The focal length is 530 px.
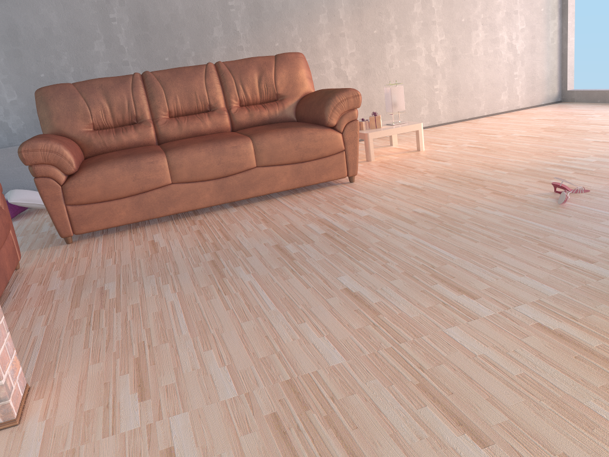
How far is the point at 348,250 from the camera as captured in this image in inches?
96.6

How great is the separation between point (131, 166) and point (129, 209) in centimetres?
27

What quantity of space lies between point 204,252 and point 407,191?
136 centimetres

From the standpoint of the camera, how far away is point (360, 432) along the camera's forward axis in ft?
4.12

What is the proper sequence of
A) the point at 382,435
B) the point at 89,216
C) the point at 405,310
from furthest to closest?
the point at 89,216, the point at 405,310, the point at 382,435

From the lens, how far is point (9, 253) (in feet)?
8.74

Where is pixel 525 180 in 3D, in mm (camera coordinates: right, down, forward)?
(1344, -295, 3209)

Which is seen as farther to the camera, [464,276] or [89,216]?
[89,216]

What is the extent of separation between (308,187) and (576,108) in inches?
141

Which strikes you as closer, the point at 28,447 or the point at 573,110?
the point at 28,447

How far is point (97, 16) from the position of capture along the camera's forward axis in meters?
4.52

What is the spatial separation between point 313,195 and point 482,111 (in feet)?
10.9

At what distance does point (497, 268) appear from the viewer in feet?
6.70

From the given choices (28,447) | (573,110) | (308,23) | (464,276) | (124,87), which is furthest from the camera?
(573,110)

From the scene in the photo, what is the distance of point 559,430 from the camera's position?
117 centimetres

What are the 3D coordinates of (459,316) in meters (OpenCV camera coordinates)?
(0.51, 0.29, 1.72)

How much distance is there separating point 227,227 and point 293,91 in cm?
154

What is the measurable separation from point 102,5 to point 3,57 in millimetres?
920

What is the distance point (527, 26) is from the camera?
5940 mm

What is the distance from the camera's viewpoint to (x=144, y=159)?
327cm

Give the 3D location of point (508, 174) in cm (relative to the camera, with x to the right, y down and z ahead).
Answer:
(131, -35, 339)

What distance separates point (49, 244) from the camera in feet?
10.8

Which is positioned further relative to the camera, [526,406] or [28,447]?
[28,447]
